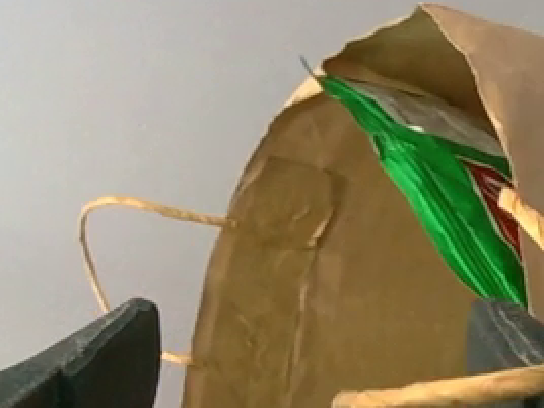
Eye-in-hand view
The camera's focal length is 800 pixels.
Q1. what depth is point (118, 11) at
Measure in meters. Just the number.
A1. 0.574

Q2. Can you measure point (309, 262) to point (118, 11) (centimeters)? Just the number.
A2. 26.1

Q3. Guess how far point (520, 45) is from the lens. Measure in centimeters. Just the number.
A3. 23.5

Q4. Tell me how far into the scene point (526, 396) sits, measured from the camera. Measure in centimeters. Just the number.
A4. 10.2

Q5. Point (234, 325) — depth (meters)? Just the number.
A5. 0.401

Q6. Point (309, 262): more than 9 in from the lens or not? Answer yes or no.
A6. yes

